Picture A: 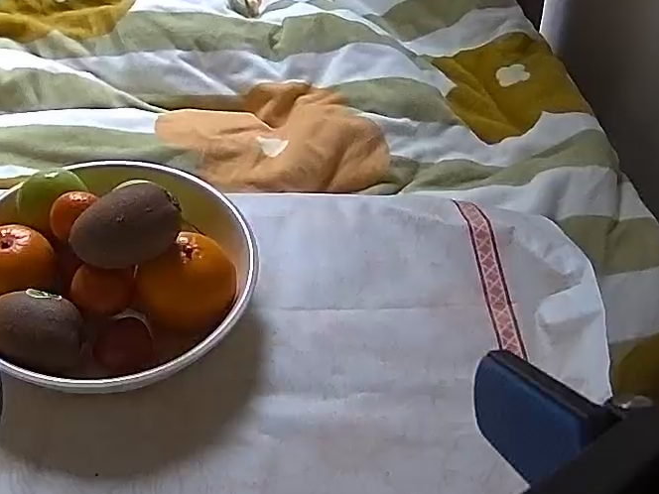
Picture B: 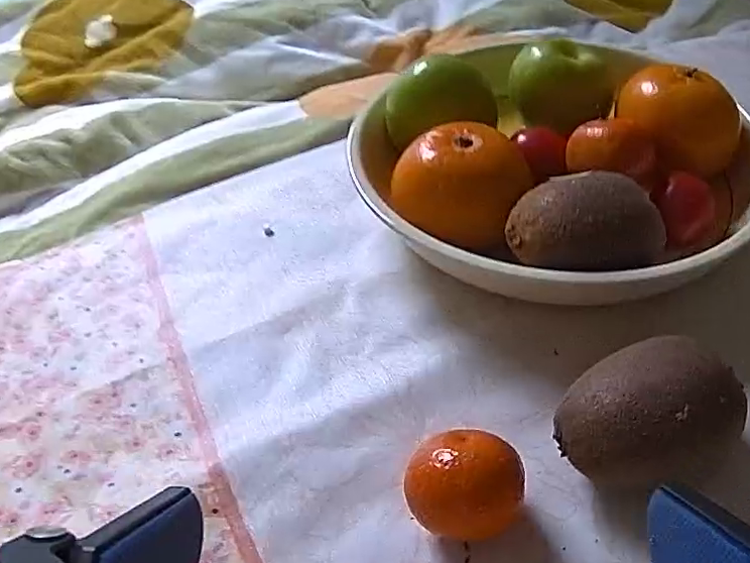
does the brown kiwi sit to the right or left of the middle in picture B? Right.
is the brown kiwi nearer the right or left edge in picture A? Left.
